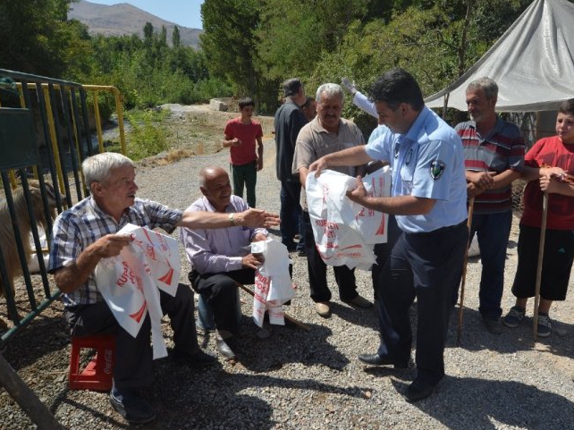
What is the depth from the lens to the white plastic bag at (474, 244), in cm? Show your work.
Opposite edges: (473, 235), (477, 256)
Physical size across the line of sight ≈ 26.7 cm
Size in the image = √((477 - 473)² + (256 - 235)²) = 21 px
Focal length ≈ 430 px
Depth = focal length × physical size / size in the image = 430 × 26.7 / 21 = 546.7 cm
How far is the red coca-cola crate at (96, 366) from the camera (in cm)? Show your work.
Opposite edges: (91, 336), (91, 390)
Physical size across the line of sight ≈ 33.6 cm
Size in the image = 390 - 336 = 54 px
Depth = focal length × physical size / size in the image = 430 × 33.6 / 54 = 267.6 cm
